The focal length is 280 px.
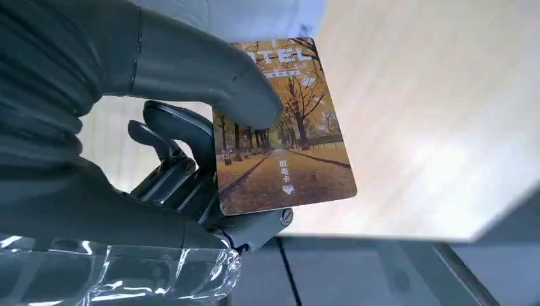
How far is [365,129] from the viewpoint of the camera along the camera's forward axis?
0.232m

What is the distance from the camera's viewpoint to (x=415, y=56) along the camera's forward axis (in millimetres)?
200

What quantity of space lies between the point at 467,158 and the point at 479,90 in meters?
0.095

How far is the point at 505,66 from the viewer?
0.765ft

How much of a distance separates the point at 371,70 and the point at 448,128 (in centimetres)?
12.5

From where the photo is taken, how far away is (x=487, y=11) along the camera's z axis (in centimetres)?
19.4

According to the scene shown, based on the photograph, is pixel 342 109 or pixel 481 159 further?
pixel 481 159

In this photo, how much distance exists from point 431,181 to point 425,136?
0.081 meters

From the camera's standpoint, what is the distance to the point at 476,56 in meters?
0.217

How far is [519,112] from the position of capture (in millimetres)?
281

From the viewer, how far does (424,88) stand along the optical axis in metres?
0.222

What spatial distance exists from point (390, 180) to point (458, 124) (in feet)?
0.274

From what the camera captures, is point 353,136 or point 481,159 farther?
point 481,159

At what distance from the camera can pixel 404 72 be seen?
0.676 ft

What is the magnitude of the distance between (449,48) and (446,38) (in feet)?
0.035

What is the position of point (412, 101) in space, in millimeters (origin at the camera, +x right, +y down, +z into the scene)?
(118, -44, 227)

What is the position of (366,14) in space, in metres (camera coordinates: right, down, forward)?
(0.059, -0.087, 0.170)

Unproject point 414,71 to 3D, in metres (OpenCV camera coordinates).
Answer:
(0.109, -0.064, 0.208)

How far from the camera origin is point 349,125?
22.4cm

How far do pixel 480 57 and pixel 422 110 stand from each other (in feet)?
0.188
